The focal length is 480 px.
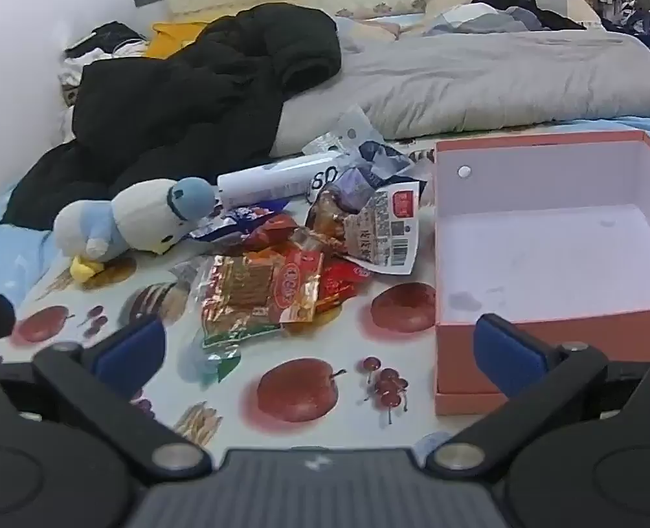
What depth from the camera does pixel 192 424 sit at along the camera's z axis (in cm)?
45.4

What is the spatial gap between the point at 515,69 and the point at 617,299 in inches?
24.85

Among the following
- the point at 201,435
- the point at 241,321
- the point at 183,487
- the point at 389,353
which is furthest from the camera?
the point at 241,321

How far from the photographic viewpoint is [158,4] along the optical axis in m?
1.96

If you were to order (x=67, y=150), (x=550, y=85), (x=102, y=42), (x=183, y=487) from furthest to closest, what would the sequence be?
(x=102, y=42) → (x=67, y=150) → (x=550, y=85) → (x=183, y=487)

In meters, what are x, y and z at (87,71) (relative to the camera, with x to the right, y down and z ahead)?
(-0.511, -0.398, 0.876)

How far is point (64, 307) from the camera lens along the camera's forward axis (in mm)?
640

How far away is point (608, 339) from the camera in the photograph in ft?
1.07

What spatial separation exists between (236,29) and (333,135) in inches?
16.93

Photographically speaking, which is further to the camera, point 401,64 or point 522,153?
point 401,64

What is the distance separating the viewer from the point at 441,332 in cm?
35.4

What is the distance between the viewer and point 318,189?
713mm

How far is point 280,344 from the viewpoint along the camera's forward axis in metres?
0.53

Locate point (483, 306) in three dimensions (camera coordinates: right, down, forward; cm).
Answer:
(17.6, 5.0, 51.6)

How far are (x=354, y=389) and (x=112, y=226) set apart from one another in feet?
1.40

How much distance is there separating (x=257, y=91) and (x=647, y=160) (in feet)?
2.37

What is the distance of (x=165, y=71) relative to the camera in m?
0.84

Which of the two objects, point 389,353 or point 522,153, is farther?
point 522,153

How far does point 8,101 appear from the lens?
56.90 inches

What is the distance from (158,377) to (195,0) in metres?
1.92

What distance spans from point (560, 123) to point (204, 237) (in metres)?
0.68

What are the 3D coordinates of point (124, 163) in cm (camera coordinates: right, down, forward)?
(-38.5, -18.6, 85.2)

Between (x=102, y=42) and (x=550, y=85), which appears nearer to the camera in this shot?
(x=550, y=85)
